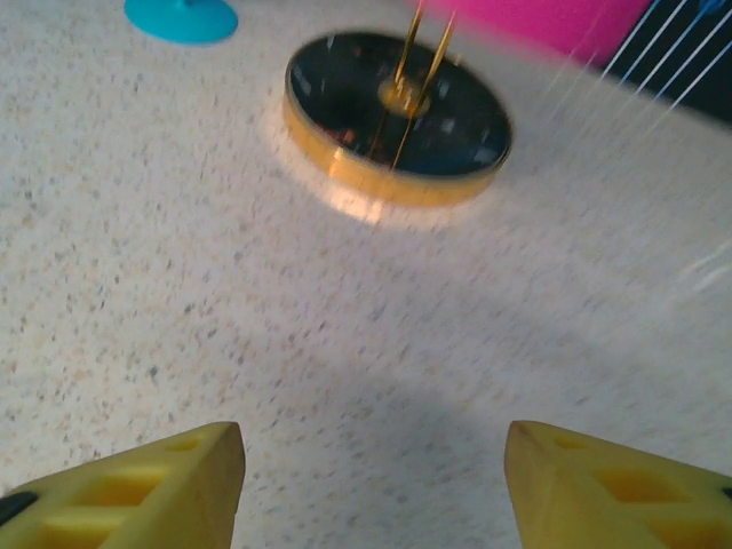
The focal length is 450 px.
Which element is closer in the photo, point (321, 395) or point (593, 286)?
point (321, 395)

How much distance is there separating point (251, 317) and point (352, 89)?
0.163 m

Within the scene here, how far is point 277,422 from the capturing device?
0.183 m

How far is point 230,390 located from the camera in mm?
186

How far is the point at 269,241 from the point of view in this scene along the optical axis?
230mm

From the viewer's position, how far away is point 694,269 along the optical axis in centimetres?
30.0

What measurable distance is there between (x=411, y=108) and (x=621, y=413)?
0.697ft

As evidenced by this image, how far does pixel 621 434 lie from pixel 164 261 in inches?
9.31

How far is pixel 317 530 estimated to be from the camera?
0.166 metres

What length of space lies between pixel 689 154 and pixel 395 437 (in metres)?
0.370

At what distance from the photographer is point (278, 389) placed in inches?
7.50

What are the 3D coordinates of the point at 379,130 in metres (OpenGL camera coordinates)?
(0.007, 0.088, -0.266)

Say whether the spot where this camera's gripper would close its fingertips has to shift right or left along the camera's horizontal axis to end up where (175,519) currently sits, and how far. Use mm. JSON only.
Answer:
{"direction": "left", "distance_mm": 29}

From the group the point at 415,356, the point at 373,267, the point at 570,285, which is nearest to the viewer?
the point at 415,356

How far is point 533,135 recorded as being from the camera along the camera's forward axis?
34.0cm

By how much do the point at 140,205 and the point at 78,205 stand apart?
27mm

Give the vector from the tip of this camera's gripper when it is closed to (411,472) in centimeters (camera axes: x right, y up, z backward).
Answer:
(1.7, -4.6, -9.2)

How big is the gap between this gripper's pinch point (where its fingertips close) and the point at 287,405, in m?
0.103

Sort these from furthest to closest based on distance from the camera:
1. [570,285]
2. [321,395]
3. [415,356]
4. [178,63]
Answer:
[178,63], [570,285], [415,356], [321,395]

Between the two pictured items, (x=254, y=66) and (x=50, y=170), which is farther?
(x=254, y=66)

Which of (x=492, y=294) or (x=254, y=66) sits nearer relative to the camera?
(x=492, y=294)

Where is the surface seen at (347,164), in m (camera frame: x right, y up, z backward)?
(-0.012, 0.065, -0.252)

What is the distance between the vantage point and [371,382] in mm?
202

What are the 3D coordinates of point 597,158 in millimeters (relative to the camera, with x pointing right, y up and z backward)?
(178, 93, -344)

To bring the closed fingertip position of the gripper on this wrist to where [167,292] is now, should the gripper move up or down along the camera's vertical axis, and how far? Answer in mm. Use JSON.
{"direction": "up", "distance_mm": 29}

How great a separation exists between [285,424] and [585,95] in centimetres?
38.1

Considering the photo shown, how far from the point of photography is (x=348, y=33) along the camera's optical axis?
31.7cm
